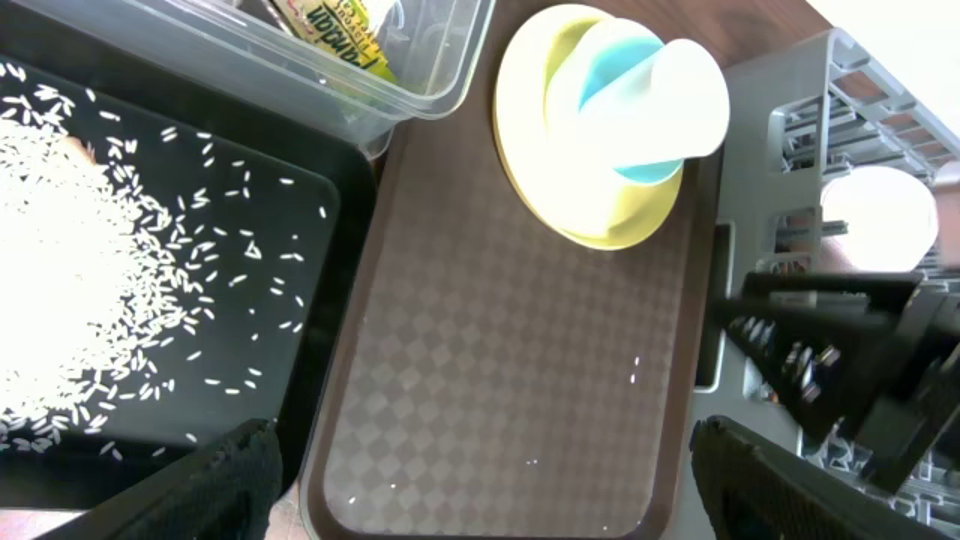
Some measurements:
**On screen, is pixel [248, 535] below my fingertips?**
Yes.

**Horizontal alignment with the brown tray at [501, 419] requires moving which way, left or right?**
Right, I think.

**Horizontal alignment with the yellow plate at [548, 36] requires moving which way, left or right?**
Right, I think.

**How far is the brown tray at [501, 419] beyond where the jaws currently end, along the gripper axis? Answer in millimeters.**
184 millimeters in the pointing direction.

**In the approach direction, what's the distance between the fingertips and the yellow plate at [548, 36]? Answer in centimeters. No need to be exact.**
About 33 centimeters, forward only.

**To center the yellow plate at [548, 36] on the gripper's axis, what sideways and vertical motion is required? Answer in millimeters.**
It's 47 millimeters to the right and 70 millimeters up.

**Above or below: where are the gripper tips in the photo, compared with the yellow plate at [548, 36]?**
The gripper tips appear below the yellow plate at [548, 36] in the photo.

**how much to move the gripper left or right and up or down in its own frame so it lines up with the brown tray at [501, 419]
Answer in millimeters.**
To line the gripper up with the brown tray at [501, 419] in its own frame, it should move 12 millimeters to the right and 165 millimeters down.

